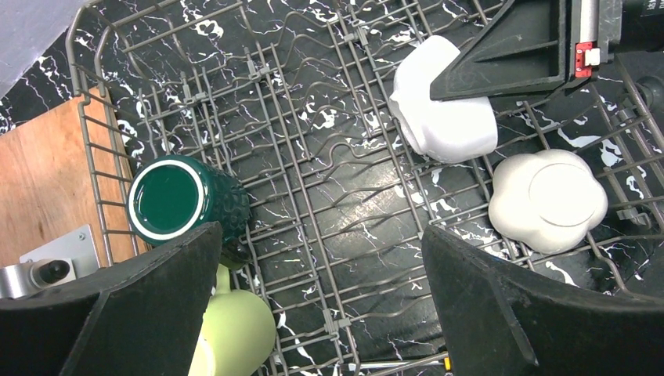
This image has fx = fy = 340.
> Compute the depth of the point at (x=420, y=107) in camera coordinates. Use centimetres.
approximately 25.7 centimetres
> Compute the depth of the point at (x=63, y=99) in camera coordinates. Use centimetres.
approximately 45.0 centimetres
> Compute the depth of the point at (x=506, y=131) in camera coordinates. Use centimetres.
approximately 34.1 centimetres
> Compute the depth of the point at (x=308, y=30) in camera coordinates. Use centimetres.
approximately 40.0 centimetres
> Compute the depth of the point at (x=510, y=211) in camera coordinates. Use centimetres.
approximately 30.0 centimetres
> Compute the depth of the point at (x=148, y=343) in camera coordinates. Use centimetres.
approximately 8.8 centimetres
